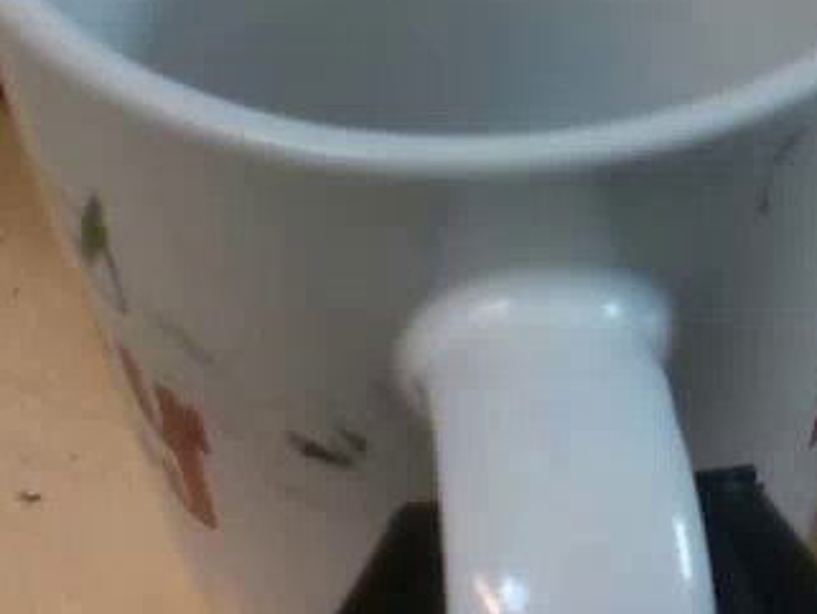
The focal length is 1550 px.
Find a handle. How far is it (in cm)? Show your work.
Pixel: (576, 569)
Edge pixels: (446, 581), (702, 540)
Size in the image = sqrt((702 - 446)^2 + (581 - 540)^2) = 259 px
Actual size ≈ 1.6 cm
Depth = focal length * actual size / size in the image = 1550 * 1.6 / 259 = 9.6 cm
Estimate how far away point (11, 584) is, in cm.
30.2
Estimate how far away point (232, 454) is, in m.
0.135
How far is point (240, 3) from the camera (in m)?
0.168
